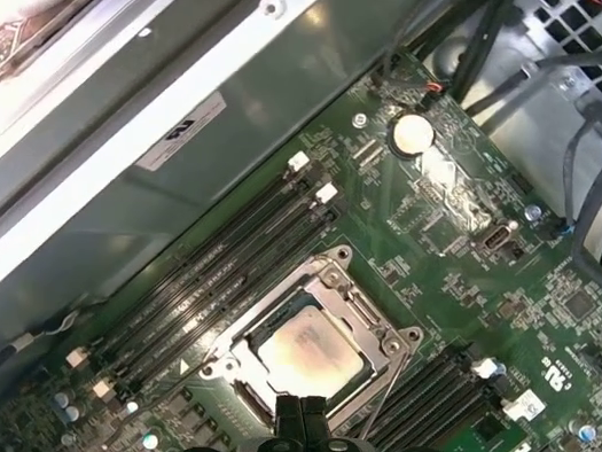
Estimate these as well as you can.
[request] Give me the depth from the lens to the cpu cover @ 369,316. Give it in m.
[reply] 0.232
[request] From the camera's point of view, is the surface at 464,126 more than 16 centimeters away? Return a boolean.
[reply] True
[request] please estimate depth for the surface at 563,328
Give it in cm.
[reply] 24.0
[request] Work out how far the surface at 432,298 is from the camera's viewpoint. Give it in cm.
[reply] 23.9
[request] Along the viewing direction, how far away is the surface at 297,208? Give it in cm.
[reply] 23.5
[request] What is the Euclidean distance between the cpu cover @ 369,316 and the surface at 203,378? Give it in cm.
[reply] 9.2
